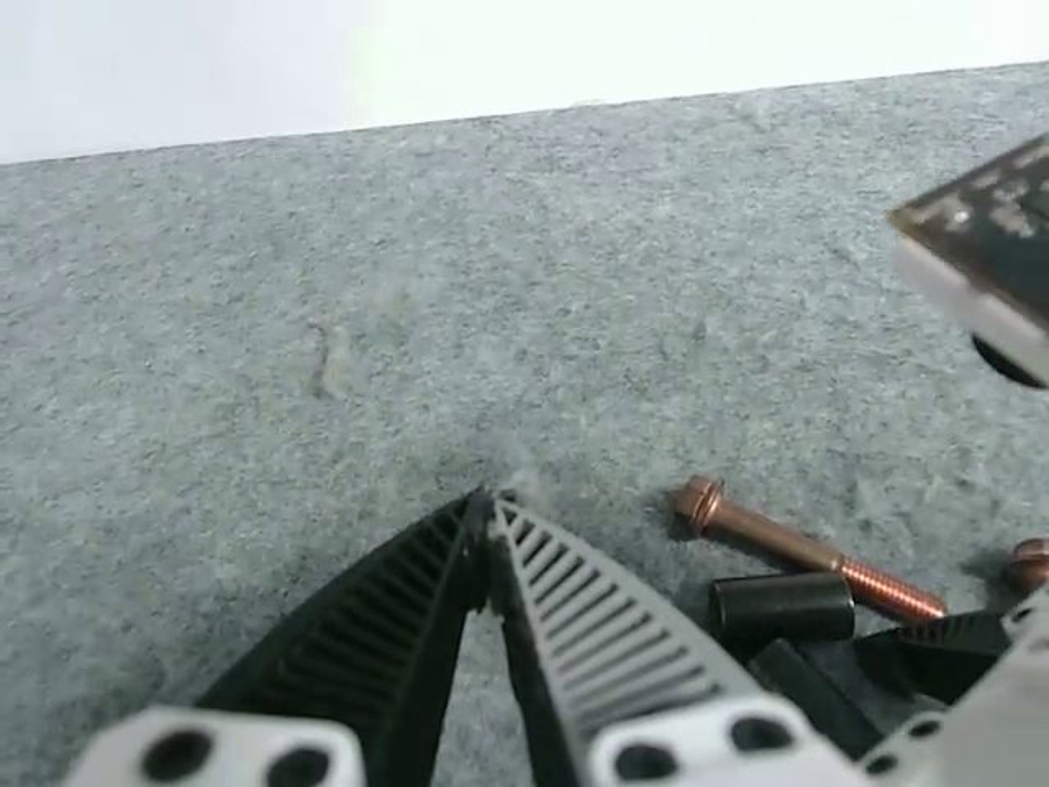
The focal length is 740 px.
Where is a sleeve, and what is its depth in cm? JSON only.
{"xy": [782, 607], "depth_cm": 18.8}
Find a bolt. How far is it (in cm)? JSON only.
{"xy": [787, 541], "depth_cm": 20.6}
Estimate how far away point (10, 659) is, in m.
0.213
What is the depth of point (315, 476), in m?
0.250
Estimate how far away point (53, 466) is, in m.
0.265
